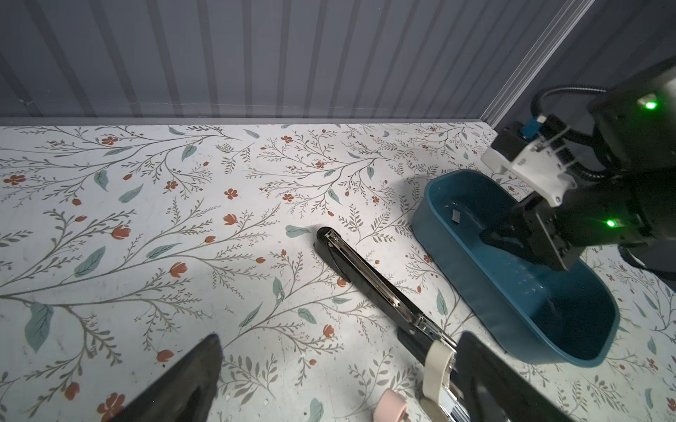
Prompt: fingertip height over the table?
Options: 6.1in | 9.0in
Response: 6.1in

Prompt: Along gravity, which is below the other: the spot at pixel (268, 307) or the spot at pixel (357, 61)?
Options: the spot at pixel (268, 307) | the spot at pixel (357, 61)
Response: the spot at pixel (268, 307)

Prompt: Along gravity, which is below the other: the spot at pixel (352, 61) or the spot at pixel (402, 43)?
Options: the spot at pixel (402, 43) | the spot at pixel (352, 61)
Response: the spot at pixel (352, 61)

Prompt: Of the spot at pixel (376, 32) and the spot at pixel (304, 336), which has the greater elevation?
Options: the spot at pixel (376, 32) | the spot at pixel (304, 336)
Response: the spot at pixel (376, 32)

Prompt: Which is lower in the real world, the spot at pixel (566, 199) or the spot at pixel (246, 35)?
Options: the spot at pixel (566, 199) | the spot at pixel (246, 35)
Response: the spot at pixel (246, 35)

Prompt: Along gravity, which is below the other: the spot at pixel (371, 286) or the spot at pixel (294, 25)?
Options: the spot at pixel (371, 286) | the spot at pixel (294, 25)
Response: the spot at pixel (371, 286)

